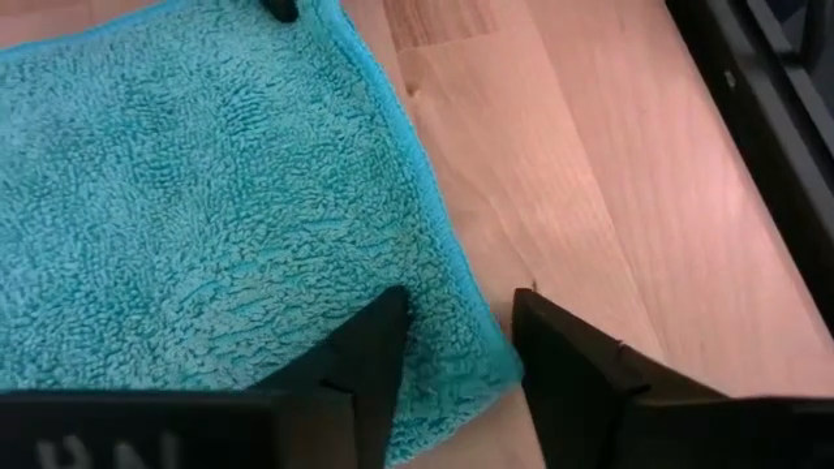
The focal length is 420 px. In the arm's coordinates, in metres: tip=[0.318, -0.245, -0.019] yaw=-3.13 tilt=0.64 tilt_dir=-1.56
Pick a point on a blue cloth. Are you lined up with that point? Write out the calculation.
Blue cloth: pixel (222, 203)
Going straight down, the gripper lands at: (459, 312)
Error right in the picture: about -0.061 m
Error up in the picture: about 0.026 m
Picture right, in the arm's axes = (cos(yaw), sin(yaw)) = (cos(-3.13), sin(-3.13)) = (-1.000, -0.012)
Picture up, in the arm's axes = (-sin(yaw), cos(yaw)) = (0.012, -1.000)
Move = error right * picture right + error up * picture up = -0.061 * (-1.000, -0.012) + 0.026 * (0.012, -1.000) = (0.061, -0.025) m
New position = tip + move = (0.318, -0.245) + (0.061, -0.025) = (0.379, -0.270) m
Distance to move = sqrt(0.061^2 + (-0.025)^2) = 0.066 m
Lined up (within 0.02 m)? 0.066 >= 0.02, so no
